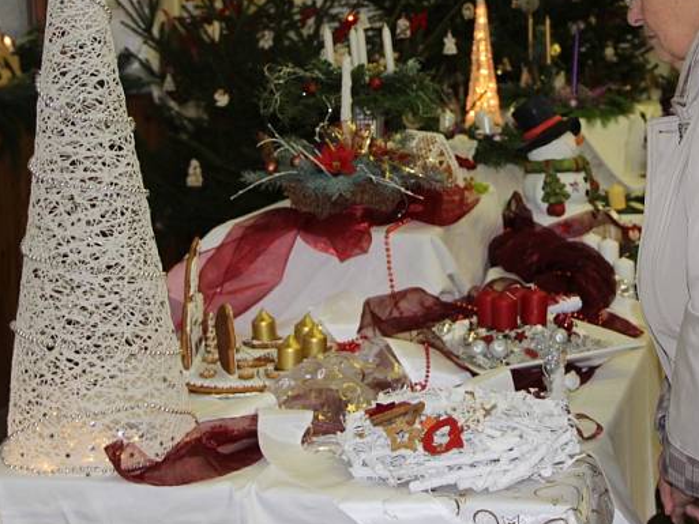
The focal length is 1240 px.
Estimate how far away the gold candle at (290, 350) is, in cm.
229.9
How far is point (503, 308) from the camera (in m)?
2.398
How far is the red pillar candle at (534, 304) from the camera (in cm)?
245.2
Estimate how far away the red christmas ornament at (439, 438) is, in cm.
176.4
